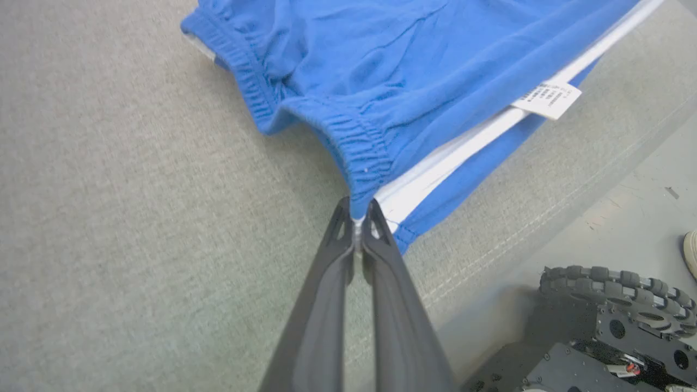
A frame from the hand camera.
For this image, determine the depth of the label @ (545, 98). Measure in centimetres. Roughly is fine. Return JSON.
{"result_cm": 14}
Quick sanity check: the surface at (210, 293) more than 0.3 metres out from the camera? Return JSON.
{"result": false}
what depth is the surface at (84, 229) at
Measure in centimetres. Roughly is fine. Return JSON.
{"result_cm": 14}
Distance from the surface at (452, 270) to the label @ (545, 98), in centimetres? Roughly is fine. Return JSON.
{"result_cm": 11}
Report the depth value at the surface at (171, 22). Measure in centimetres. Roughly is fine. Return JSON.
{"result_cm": 19}
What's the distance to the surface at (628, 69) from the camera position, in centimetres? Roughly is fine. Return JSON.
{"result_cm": 25}
